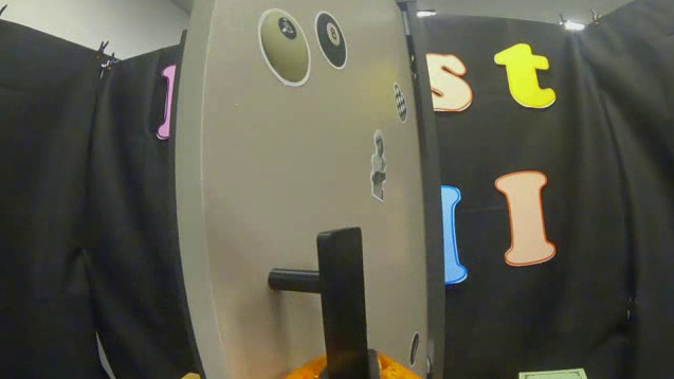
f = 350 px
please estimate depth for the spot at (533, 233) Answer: 13.4 inches
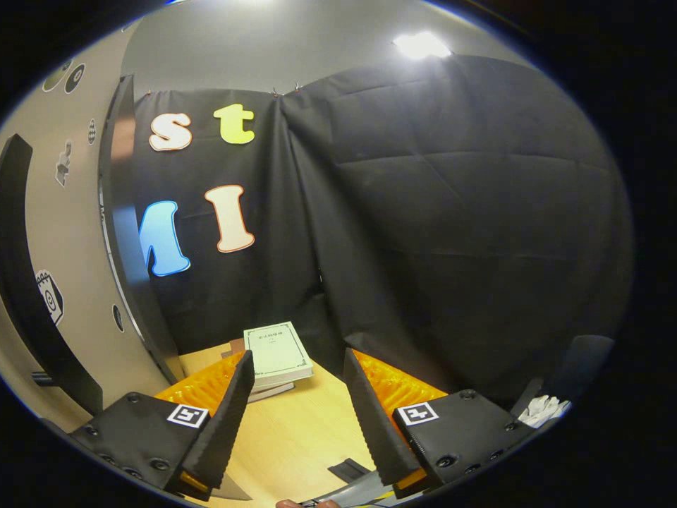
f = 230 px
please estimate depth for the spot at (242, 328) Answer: 13.5 inches
